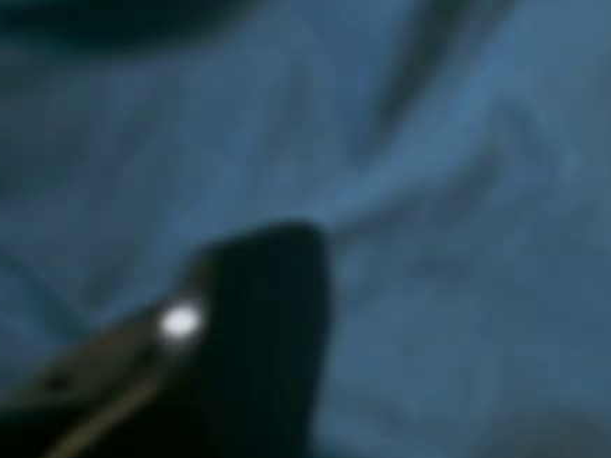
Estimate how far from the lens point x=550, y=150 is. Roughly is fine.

Along the camera's viewing axis, point x=550, y=150 is 0.21 m out.

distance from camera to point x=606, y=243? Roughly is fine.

From the viewpoint of this photo, point x=606, y=243 is 0.20 m away.

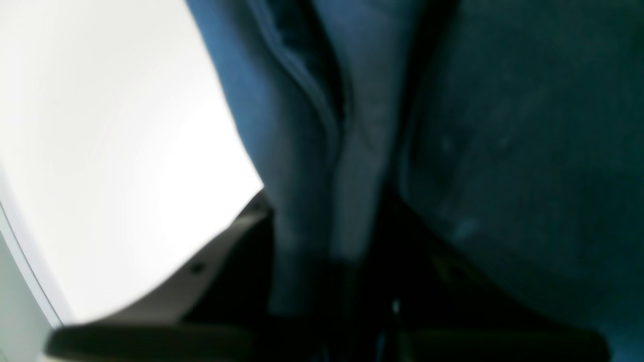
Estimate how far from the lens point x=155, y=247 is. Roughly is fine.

Along the camera's viewing axis, point x=155, y=247 is 0.22 m out.

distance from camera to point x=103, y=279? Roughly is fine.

From the viewpoint of this photo, point x=103, y=279 is 0.28 m away.

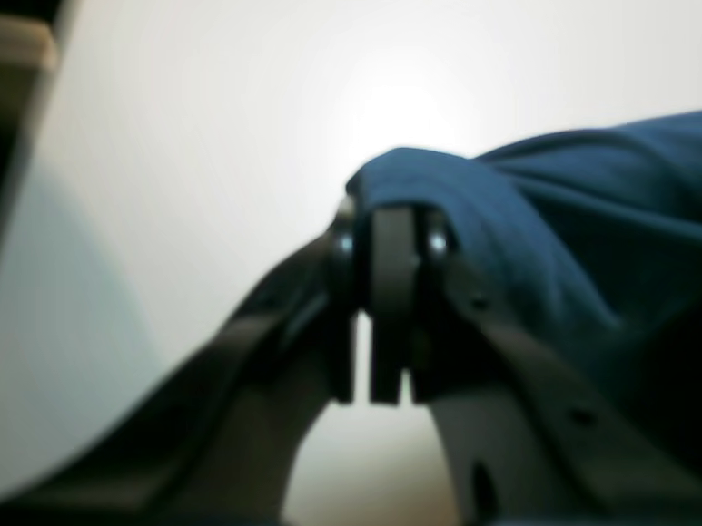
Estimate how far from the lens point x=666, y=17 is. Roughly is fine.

Along the camera's viewing axis, point x=666, y=17 is 0.33 m out.

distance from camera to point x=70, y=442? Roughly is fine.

From the viewpoint of this photo, point x=70, y=442 is 0.26 m away.

